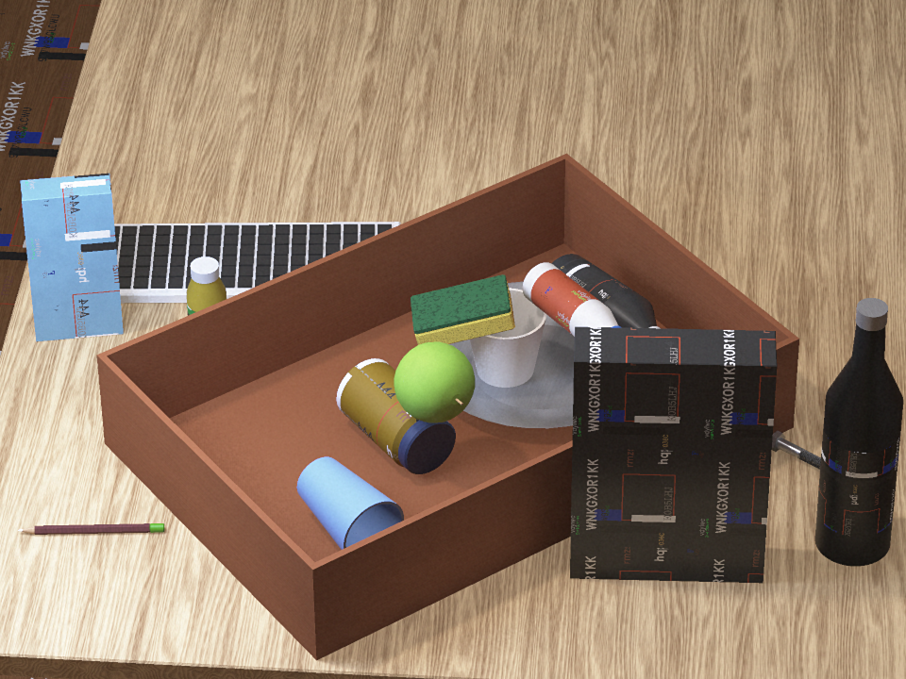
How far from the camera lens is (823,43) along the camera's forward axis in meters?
4.316

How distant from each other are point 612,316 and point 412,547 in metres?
0.377

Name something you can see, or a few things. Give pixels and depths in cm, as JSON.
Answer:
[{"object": "box", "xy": [72, 256], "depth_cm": 381.6}, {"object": "jar", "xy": [391, 421], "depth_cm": 367.7}]

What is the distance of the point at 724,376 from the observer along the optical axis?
11.188 ft

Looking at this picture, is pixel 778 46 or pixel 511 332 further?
pixel 778 46

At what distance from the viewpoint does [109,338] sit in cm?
388.6

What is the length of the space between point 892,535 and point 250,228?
0.835 meters

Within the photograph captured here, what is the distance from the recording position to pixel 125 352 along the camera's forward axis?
3686 millimetres

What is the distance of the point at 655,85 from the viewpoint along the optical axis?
4.251 metres

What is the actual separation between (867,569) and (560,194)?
0.613 m

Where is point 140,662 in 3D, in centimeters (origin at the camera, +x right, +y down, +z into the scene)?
(-30.5, 31.5, 349.6)

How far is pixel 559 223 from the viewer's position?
3.985 meters

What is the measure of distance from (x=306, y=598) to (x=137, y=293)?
23.28 inches

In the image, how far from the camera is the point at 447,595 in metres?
3.563

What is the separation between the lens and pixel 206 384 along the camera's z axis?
3782 millimetres

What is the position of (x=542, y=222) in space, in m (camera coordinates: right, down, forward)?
(0.099, -0.130, 3.966)

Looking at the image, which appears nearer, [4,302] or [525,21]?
[525,21]

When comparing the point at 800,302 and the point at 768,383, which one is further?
the point at 800,302
